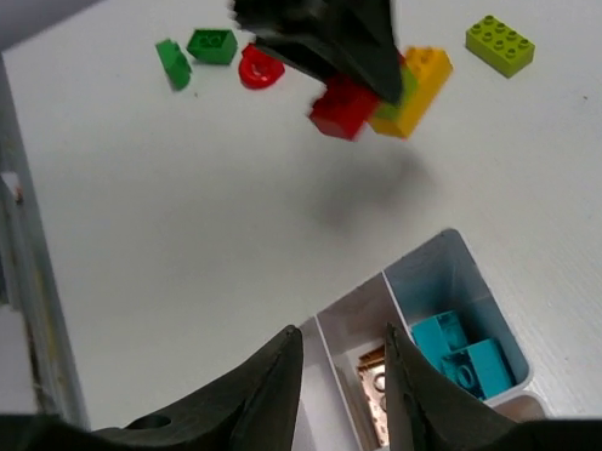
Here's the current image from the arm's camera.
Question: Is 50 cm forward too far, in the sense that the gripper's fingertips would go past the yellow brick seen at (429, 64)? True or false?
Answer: true

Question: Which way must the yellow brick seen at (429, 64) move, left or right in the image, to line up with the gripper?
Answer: left

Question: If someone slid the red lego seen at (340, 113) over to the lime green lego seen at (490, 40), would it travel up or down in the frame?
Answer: up

